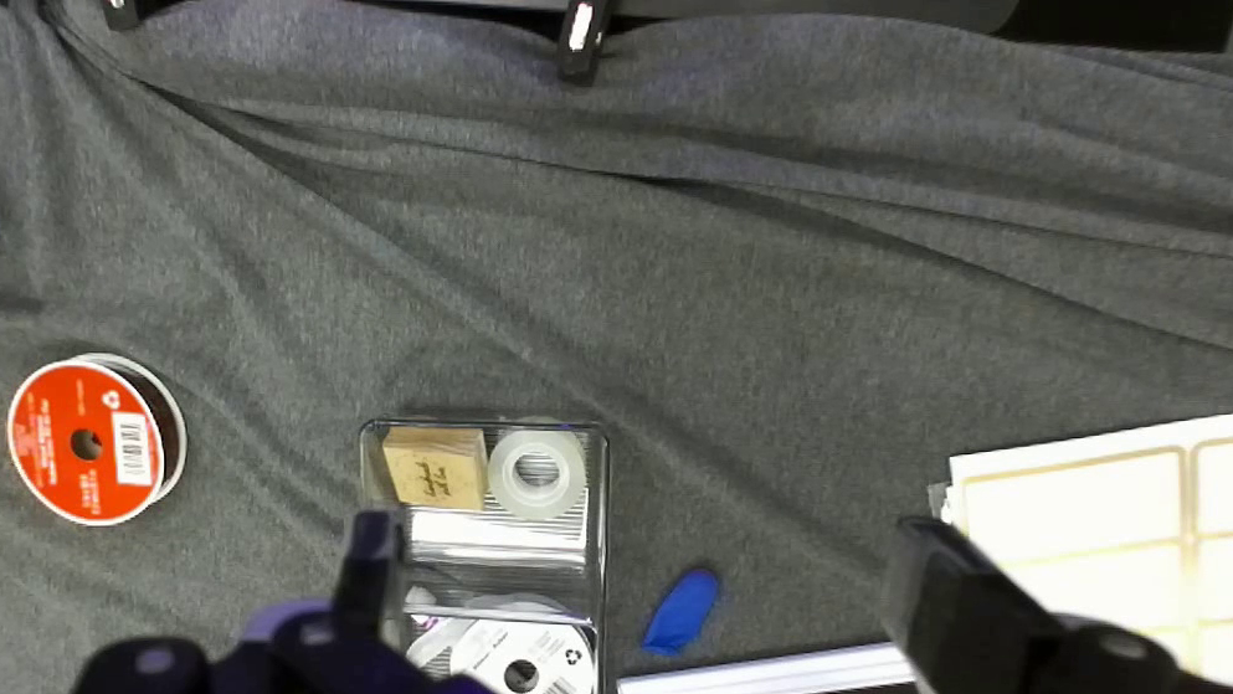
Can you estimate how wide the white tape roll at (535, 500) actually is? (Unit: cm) Looks like 5.3 centimeters.
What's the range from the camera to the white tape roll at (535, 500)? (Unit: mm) Depth: 511 millimeters.
